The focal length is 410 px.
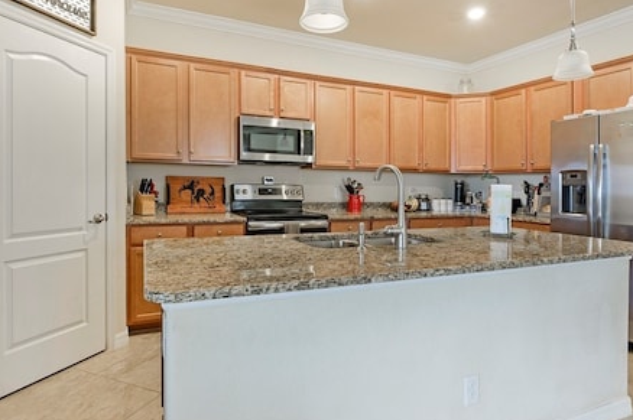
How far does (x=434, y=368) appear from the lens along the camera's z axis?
5.34 ft

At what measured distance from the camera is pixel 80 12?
248 cm

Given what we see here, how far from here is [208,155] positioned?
3571mm

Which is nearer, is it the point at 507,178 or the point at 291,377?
the point at 291,377

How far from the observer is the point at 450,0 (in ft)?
11.1

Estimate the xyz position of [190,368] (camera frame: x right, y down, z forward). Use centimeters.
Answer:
(-37, 46, 121)

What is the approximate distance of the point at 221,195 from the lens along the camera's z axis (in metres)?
3.88

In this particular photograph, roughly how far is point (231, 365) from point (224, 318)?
0.15 meters

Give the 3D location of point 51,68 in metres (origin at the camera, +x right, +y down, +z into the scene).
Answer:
(-1.59, -0.85, 2.31)

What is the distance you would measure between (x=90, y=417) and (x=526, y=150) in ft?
14.0

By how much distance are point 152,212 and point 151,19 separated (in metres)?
1.76

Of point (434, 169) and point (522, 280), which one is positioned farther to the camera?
point (434, 169)

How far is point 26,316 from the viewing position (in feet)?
7.55

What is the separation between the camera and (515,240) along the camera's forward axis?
84.5 inches

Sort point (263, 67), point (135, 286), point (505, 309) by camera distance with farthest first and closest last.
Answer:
point (263, 67) → point (135, 286) → point (505, 309)

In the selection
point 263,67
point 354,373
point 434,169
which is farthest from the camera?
point 434,169

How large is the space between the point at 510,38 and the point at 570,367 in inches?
139

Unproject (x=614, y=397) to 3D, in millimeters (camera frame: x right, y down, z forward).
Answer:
(1460, 913, 2146)

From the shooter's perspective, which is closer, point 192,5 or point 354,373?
point 354,373

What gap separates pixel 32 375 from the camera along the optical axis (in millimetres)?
2348

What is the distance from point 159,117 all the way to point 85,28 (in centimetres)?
93

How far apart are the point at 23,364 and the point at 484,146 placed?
4579 millimetres

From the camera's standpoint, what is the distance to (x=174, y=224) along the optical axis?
313cm
